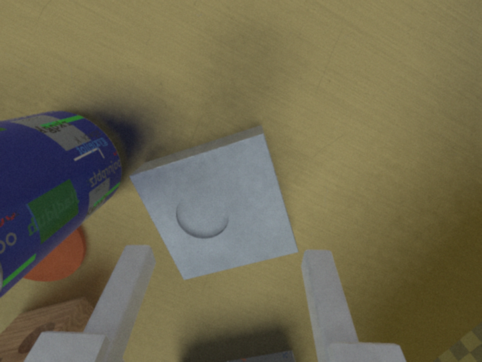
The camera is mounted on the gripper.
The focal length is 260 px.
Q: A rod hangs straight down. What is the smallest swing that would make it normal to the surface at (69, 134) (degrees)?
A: 90
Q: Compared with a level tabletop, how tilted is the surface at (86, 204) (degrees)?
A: 90
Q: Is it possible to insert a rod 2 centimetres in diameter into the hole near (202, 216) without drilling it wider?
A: Yes.
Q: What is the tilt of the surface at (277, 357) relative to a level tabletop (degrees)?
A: 90
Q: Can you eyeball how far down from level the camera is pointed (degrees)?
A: 67
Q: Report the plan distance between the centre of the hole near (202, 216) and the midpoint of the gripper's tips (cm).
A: 2
